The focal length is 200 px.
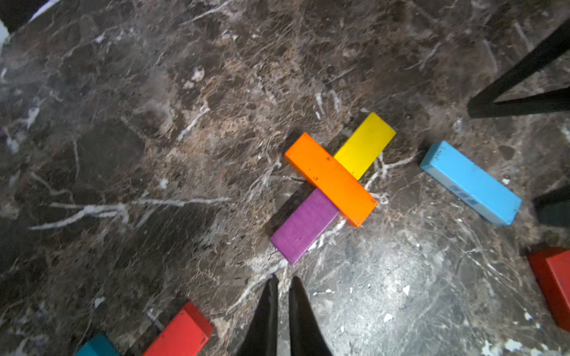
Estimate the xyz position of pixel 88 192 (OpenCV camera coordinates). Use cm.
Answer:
(-17.2, 1.7, 18.0)

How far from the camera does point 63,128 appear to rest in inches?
7.48

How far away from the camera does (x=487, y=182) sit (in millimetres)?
186

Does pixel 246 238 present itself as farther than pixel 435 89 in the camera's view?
No

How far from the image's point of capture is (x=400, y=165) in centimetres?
20.0

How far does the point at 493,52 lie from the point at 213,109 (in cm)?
32.7

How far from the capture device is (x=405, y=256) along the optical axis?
183mm

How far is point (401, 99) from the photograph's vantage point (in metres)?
0.215

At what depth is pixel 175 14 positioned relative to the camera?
222 millimetres

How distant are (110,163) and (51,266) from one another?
90 mm

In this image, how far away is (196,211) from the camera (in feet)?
0.595

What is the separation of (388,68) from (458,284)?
21.2 centimetres

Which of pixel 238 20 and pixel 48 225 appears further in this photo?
pixel 238 20

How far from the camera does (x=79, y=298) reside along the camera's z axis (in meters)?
0.163

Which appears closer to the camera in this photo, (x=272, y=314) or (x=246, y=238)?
(x=272, y=314)

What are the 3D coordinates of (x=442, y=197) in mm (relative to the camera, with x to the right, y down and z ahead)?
(160, 23, 196)

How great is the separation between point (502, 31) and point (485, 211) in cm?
21.6

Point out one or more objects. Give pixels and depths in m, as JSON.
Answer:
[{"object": "yellow block", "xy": [364, 144], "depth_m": 0.187}, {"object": "purple block", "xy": [303, 226], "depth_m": 0.170}]
